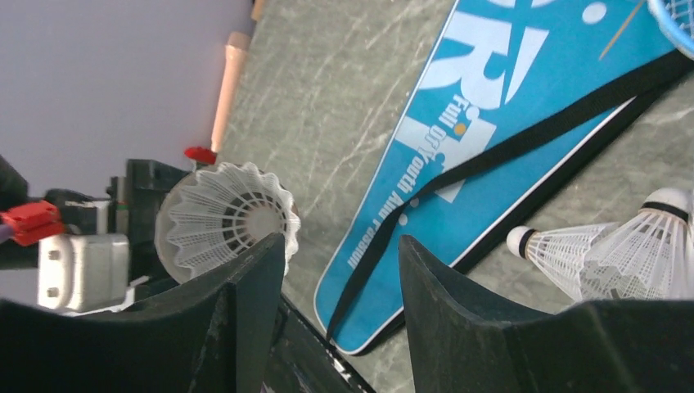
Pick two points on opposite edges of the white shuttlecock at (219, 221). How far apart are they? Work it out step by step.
Real size ≈ 6.5 cm
Edge pixels: (157, 226), (296, 215)
Apparent size = √((296 − 157)² + (226 − 215)²) = 139 px
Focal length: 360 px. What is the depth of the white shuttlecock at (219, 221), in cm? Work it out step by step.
Depth = focal length × real size / apparent size = 360 × 6.5 / 139 = 16.8 cm
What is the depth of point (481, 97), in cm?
33.8
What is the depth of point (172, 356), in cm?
5.9
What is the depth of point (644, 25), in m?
0.260
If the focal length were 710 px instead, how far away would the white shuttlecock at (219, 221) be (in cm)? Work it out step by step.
Depth = focal length × real size / apparent size = 710 × 6.5 / 139 = 33.2 cm
